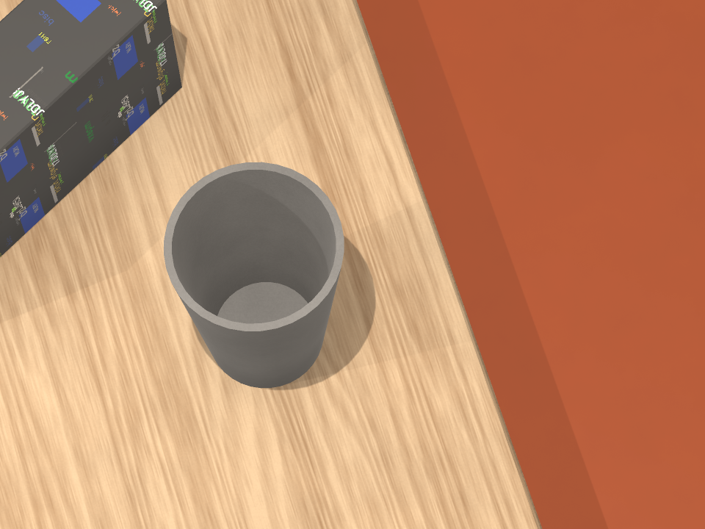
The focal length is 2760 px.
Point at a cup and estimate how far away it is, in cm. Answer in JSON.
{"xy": [256, 268], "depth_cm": 110.1}
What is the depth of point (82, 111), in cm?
108.1
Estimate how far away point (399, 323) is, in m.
1.11
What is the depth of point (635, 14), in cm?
217.0
